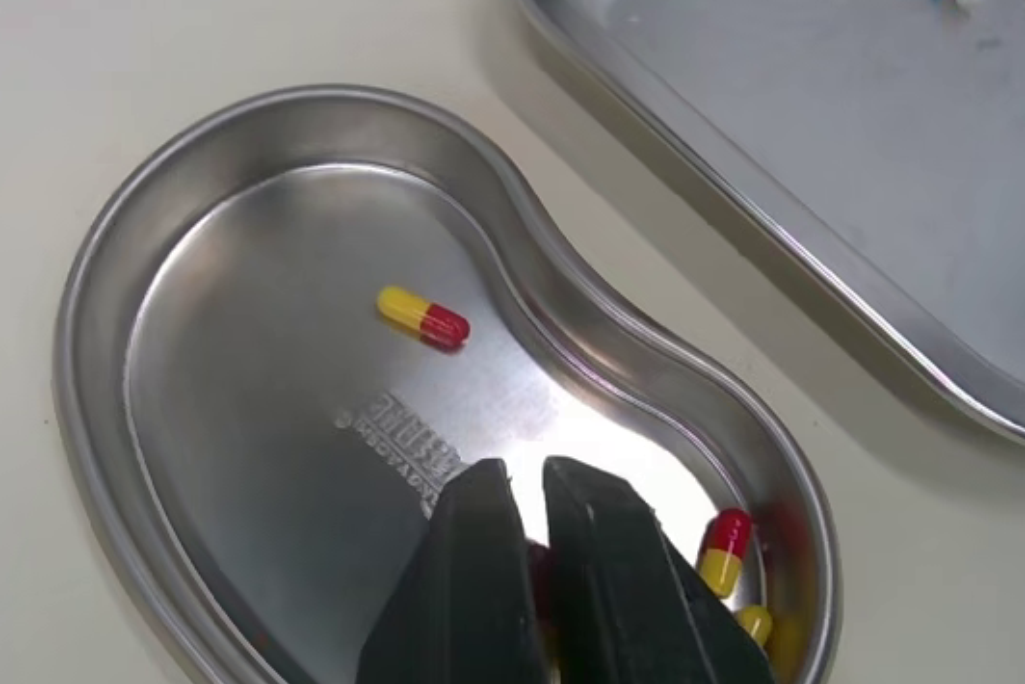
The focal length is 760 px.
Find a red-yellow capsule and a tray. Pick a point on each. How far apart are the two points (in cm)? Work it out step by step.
Red-yellow capsule: at (407, 309), depth ≈ 17.8 cm
Tray: at (264, 440), depth ≈ 17.0 cm
Gap across the image ≈ 4.4 cm
Depth gap = 17.8 − 17.0 = 0.8 cm
Straight-line distance = √(gap across the image² + depth gap²) = √(4.4² + 0.8²) = 4.5 cm
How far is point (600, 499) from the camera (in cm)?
8.3
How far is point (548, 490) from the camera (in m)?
0.097
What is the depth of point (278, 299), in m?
0.182
